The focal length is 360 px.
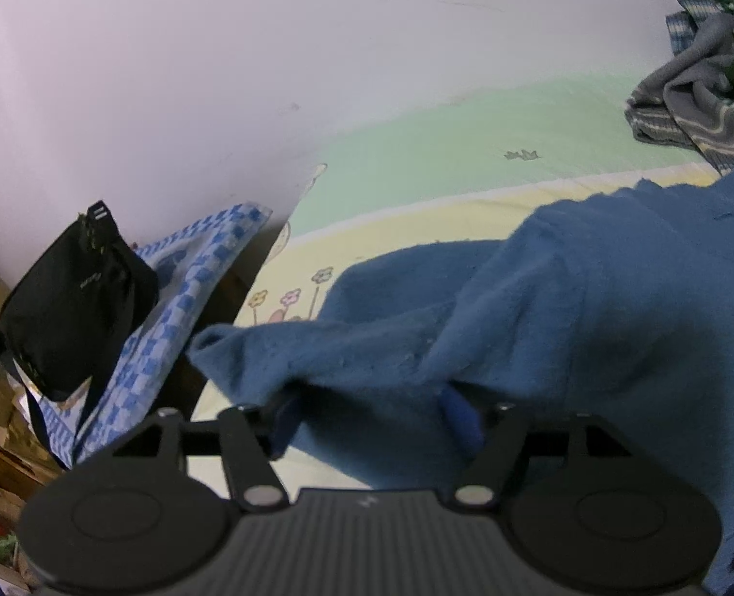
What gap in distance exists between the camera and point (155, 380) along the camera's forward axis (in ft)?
1.061

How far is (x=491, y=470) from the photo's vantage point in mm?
66

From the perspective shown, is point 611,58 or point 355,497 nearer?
point 355,497

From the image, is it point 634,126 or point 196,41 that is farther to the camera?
point 196,41

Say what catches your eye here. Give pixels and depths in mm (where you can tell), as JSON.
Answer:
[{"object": "bed sheet", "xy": [457, 141], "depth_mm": 347}, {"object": "black bag", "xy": [70, 301], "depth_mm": 329}, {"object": "blue knit sweater", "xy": [578, 296]}]

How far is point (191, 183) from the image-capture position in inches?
22.87

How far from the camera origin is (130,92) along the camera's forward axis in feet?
1.460

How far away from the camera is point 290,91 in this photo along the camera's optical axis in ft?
1.451

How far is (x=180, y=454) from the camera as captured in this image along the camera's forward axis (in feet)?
0.242

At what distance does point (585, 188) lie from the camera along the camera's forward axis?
0.749ft

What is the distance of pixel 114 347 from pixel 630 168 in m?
0.556

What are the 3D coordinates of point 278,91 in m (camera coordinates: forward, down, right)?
(0.444, -0.294, -0.127)

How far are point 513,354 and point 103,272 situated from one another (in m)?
0.431

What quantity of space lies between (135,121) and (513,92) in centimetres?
60.9

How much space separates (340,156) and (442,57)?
18.9cm

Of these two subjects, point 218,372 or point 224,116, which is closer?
point 218,372

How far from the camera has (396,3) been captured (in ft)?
1.086

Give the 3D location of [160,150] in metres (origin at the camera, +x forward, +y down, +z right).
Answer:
(0.532, -0.266, -0.369)
